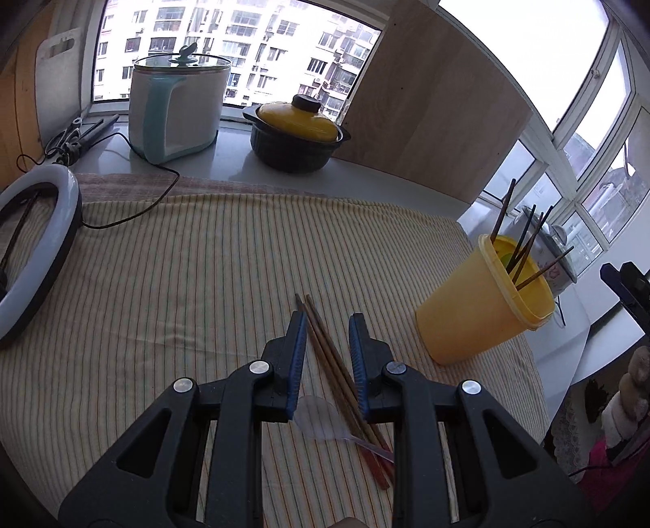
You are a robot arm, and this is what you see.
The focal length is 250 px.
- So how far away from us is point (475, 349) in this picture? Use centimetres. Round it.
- 22 cm
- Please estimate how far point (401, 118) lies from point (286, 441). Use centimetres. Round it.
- 58 cm
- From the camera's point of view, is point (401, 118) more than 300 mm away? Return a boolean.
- True
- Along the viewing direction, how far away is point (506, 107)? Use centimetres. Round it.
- 47 cm
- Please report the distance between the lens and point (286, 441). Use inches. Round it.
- 6 in
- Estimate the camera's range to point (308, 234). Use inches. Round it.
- 13 in
